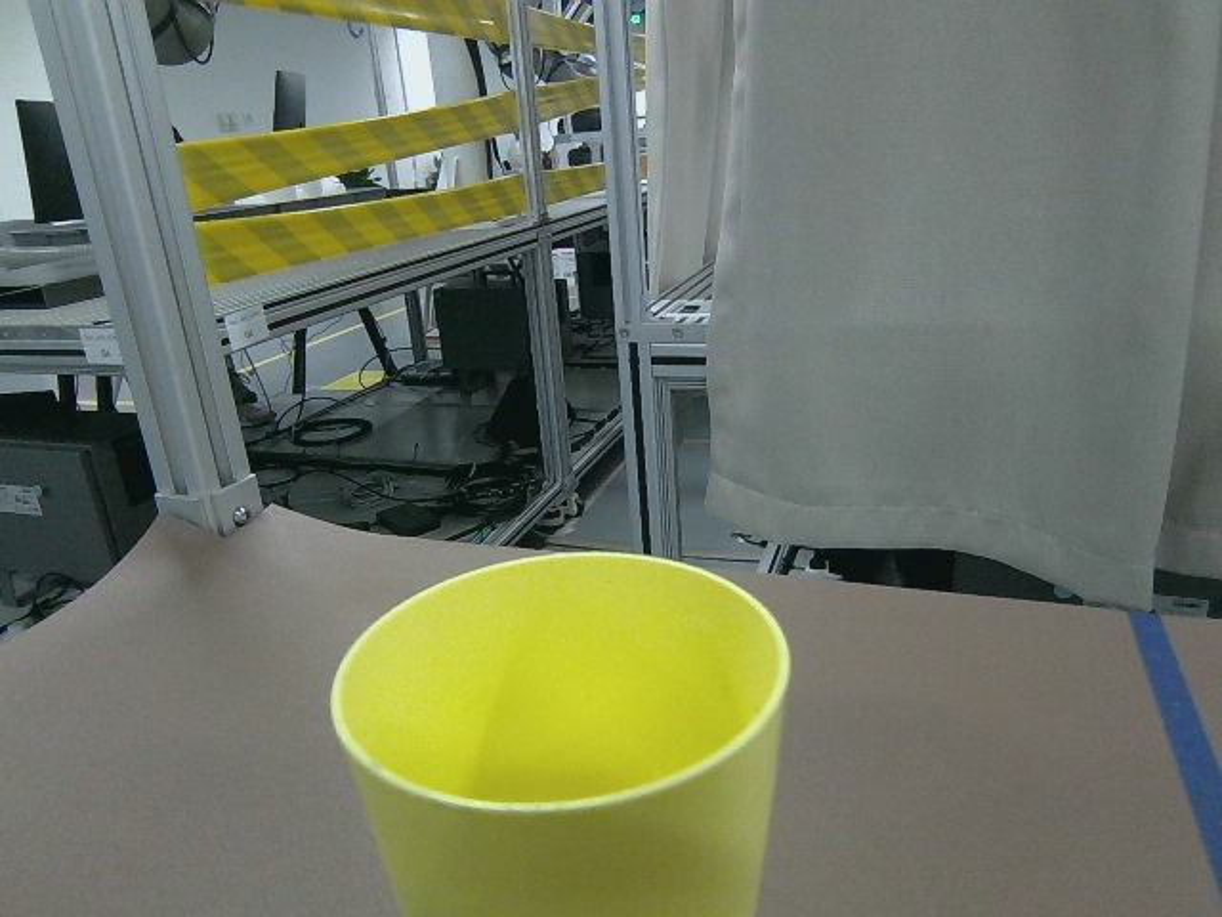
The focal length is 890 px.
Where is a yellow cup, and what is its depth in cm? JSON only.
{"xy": [592, 807], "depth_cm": 12.8}
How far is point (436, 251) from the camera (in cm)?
168.9
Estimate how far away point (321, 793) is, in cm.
27.1
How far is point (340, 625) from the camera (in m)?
0.367
